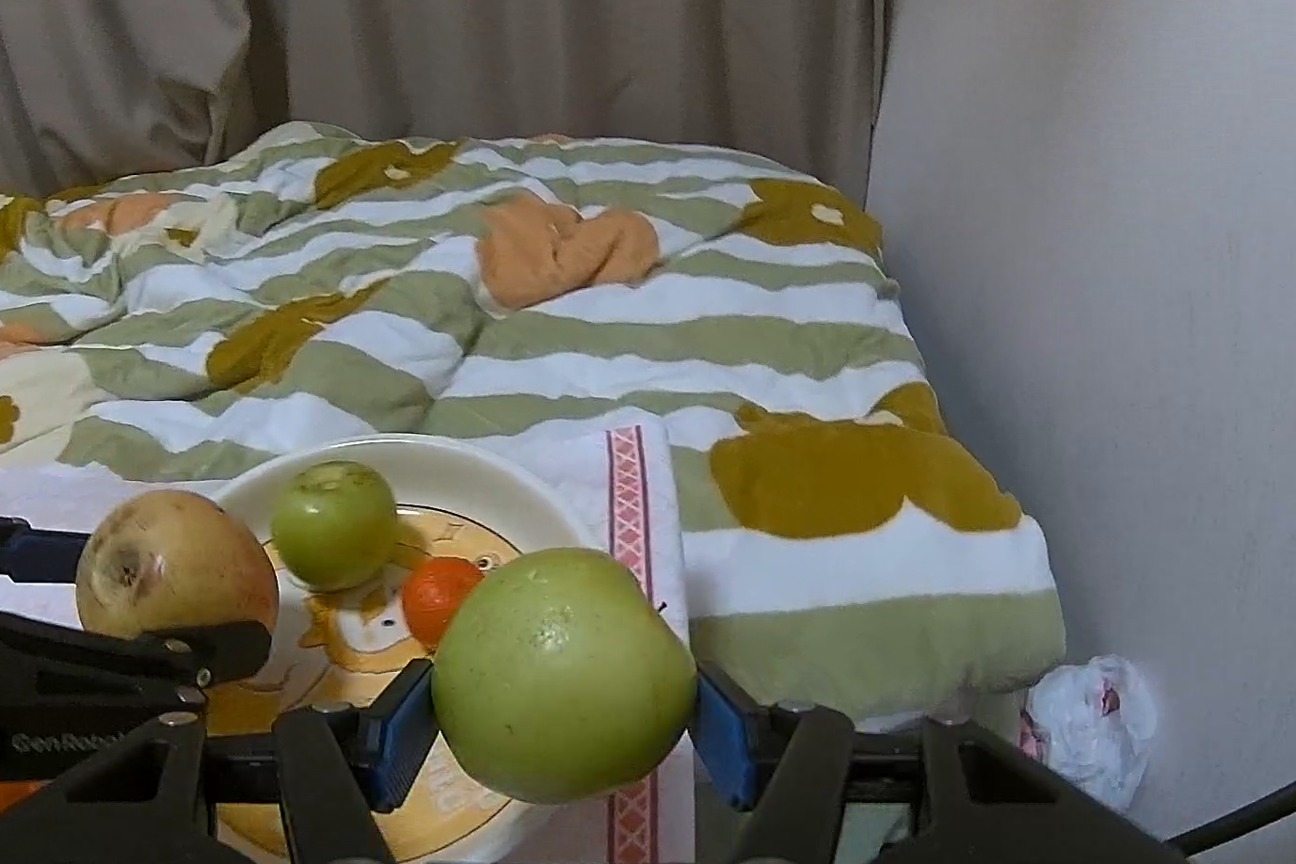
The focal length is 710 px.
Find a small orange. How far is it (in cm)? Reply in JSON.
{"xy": [436, 588], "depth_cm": 25.2}
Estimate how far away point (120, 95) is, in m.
0.994
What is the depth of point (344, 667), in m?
0.263
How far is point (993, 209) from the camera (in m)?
0.695
